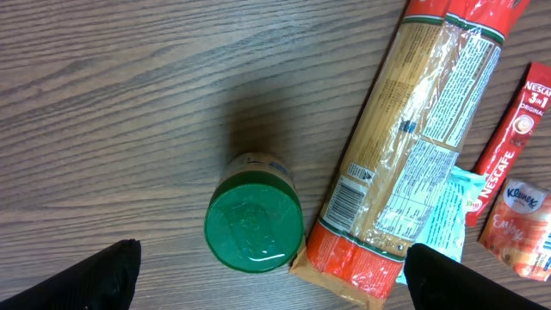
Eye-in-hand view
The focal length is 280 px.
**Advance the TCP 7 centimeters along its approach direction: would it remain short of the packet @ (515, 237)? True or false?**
true

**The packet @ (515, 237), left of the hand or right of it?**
right

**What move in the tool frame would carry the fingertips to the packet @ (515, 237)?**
right by 21.2 centimeters, down by 9.7 centimeters, forward by 12.1 centimeters

